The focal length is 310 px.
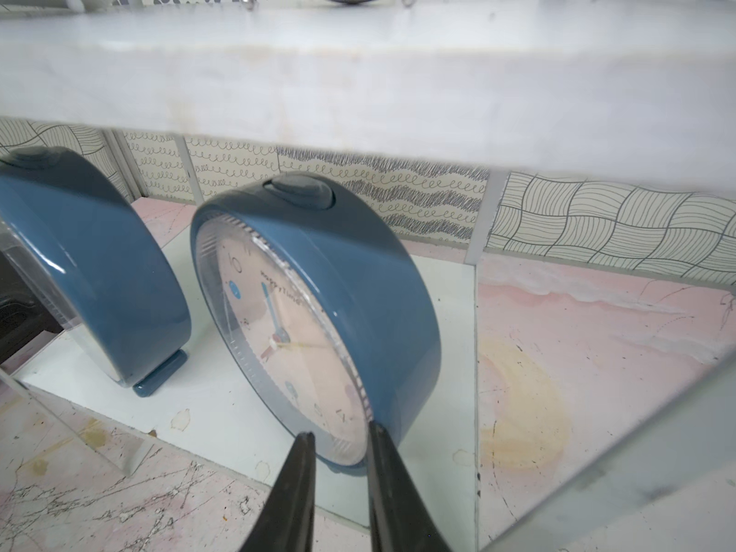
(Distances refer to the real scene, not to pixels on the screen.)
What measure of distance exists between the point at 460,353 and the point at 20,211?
0.767 ft

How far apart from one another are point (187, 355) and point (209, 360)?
1.7cm

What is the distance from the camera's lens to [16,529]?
0.25m

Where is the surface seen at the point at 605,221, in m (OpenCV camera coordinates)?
(0.377, -0.082, 0.535)

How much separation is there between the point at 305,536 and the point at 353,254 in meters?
0.07

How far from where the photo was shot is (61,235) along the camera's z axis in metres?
0.11

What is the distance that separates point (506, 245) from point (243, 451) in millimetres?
555

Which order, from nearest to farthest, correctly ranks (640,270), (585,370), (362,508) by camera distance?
(362,508) < (585,370) < (640,270)

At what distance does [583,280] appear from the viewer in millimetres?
525

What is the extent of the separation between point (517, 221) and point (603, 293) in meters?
0.16

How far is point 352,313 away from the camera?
9.0 centimetres

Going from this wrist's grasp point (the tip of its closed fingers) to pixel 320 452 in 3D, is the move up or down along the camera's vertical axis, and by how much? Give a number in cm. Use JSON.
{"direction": "down", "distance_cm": 3.3}

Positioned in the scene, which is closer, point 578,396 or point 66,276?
point 66,276

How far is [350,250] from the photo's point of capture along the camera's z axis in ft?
0.32

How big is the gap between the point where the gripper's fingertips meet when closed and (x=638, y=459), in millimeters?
70

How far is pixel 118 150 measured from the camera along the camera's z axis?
63.1 cm

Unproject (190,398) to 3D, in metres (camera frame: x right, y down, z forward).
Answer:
(-0.108, 0.069, 0.178)

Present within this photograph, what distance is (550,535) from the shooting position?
0.08 meters

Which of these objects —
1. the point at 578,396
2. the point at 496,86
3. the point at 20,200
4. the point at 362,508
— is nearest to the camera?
the point at 496,86

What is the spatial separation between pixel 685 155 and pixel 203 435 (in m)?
0.20

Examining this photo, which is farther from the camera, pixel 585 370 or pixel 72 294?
pixel 585 370

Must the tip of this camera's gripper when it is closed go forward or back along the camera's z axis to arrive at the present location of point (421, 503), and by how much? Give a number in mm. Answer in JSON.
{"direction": "back", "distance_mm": 28}

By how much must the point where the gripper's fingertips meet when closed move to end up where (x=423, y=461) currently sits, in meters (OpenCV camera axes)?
(0.037, 0.040, 0.069)

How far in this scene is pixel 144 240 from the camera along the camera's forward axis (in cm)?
13.4

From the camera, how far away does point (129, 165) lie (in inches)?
25.98

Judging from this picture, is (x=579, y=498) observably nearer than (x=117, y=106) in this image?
No

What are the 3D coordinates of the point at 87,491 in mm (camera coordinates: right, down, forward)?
(-270, 193, 274)
